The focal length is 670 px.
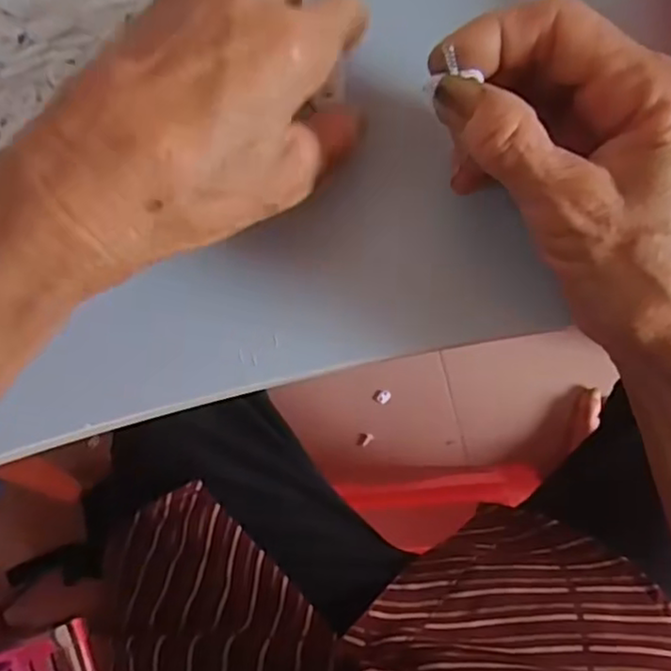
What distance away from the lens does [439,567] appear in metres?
0.420

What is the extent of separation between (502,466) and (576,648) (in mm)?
564

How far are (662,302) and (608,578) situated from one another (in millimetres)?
270

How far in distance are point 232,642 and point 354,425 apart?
1.899 feet

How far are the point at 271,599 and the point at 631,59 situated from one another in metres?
0.341

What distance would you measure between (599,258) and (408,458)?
790 millimetres

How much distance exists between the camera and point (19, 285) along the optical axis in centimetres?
19.1

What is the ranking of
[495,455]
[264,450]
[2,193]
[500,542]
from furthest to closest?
[495,455]
[264,450]
[500,542]
[2,193]

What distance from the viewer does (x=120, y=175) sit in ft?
0.617

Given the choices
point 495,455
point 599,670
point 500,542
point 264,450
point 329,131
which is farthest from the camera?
point 495,455

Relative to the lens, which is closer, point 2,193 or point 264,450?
point 2,193

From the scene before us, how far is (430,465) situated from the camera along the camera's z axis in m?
0.960

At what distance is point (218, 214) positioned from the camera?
20.7 centimetres

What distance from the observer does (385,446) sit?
0.963 meters

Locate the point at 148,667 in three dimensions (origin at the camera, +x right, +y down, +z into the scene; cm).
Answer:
(-11.0, 19.6, 38.9)

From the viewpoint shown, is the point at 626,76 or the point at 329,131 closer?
the point at 626,76

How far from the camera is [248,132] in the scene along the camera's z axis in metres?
0.203

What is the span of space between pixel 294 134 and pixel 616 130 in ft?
0.337

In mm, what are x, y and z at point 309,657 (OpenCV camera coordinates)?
(-15, 180, 366)

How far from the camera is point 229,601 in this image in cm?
40.9

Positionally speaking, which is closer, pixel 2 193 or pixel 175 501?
pixel 2 193

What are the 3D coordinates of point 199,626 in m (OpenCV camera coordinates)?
(-0.083, 0.177, 0.403)

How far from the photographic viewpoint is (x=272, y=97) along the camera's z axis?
0.674 ft
